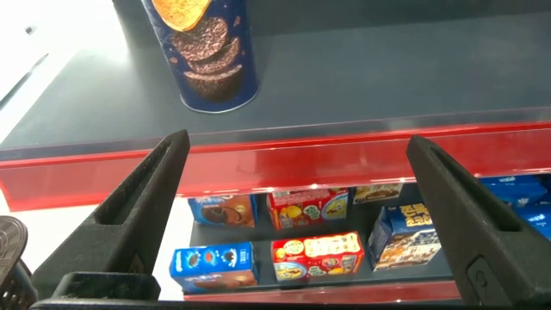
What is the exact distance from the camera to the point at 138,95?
238 mm

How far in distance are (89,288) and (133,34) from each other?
325mm

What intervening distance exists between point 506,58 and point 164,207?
0.290 meters

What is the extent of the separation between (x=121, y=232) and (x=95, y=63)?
0.892 ft

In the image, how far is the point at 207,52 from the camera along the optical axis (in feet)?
0.588

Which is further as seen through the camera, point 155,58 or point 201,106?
point 155,58

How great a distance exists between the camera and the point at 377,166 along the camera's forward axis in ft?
0.666

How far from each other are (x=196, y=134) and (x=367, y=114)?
0.123 meters

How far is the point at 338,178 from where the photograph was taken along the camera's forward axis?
20.7 cm

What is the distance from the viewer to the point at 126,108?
0.748ft

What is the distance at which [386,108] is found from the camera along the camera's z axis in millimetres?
204

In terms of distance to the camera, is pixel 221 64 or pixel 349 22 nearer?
pixel 221 64

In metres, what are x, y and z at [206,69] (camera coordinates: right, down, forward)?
(-0.046, -0.060, 0.188)

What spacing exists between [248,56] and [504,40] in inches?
9.36

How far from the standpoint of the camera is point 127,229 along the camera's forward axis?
77 millimetres

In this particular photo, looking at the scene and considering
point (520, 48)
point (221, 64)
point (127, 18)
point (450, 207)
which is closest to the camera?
point (450, 207)

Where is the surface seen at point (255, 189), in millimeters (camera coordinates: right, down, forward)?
(-15, 24, 211)

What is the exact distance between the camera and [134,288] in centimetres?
6.6

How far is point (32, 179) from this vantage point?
206 millimetres

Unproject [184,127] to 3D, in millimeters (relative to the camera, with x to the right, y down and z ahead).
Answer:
(-67, -22, 207)

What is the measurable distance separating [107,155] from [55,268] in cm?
15.5

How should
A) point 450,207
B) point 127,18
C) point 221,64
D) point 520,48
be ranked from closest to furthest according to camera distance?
point 450,207, point 221,64, point 520,48, point 127,18

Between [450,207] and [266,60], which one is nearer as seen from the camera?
[450,207]
